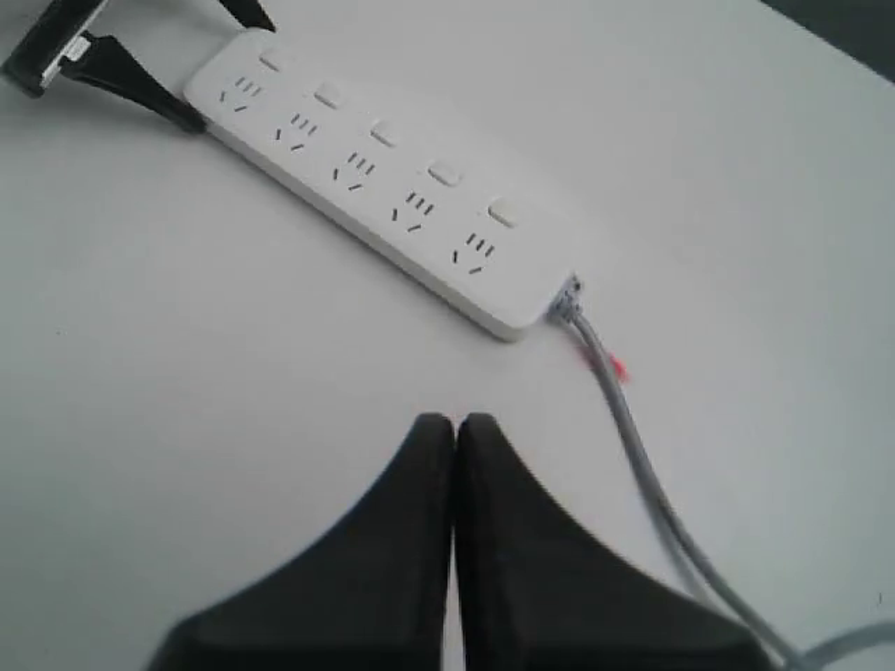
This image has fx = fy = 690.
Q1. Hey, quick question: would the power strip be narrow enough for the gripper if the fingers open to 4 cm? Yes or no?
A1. No.

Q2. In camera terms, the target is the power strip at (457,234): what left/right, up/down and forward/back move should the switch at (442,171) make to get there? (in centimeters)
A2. 0.9 cm right; 3.8 cm down; 1.6 cm back.

